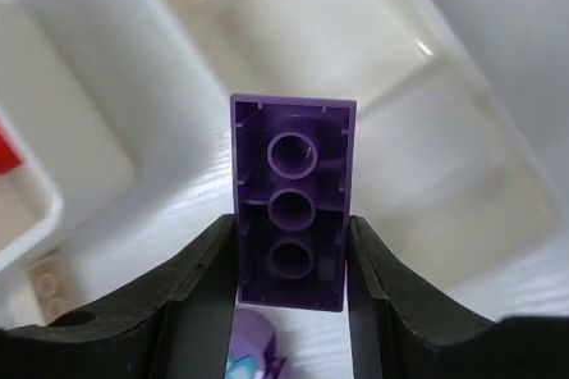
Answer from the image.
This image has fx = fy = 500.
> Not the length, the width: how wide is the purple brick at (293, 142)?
Best guess: 31 mm.
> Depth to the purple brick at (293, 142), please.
Estimated at 137 mm.
